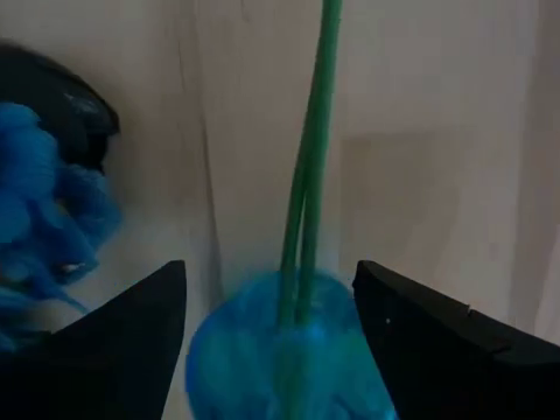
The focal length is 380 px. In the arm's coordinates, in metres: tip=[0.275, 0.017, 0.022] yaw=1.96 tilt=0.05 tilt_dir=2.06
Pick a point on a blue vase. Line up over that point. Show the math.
Blue vase: at (288, 349)
Where the gripper would land: (265, 236)
Offset right in the image ≈ 0.007 m
Offset up in the image ≈ -0.034 m
Image right, in the arm's axes = (cos(yaw), sin(yaw)) = (cos(1.96), sin(1.96)) = (-0.379, 0.925)
Image up, in the arm's axes = (-sin(yaw), cos(yaw)) = (-0.925, -0.379)
Move = offset right × image right + offset up × image up = 0.007 × (-0.379, 0.925) + (-0.034) × (-0.925, -0.379) = (0.029, 0.019) m
Target = tip + move = (0.275, 0.017) + (0.029, 0.019) = (0.304, 0.036) m
Distance to move = √(0.029² + 0.019²) = 0.035 m
Lined up before moving (within 0.02 m)? 0.035 ≥ 0.02, so no
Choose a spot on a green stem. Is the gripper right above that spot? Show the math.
Green stem: at (312, 128)
Where the gripper would land: (265, 236)
Offset right in the image ≈ 0.013 m
Offset up in the image ≈ 0.038 m
Image right, in the arm's axes = (cos(yaw), sin(yaw)) = (cos(1.96), sin(1.96)) = (-0.379, 0.925)
Image up, in the arm's axes = (-sin(yaw), cos(yaw)) = (-0.925, -0.379)
Move = offset right × image right + offset up × image up = 0.013 × (-0.379, 0.925) + 0.038 × (-0.925, -0.379) = (-0.040, -0.002) m
Target = tip + move = (0.275, 0.017) + (-0.040, -0.002) = (0.235, 0.015) m
Distance to move = √((-0.040)² + (-0.002)²) = 0.040 m
Lined up (within 0.02 m)? 0.040 ≥ 0.02, so no
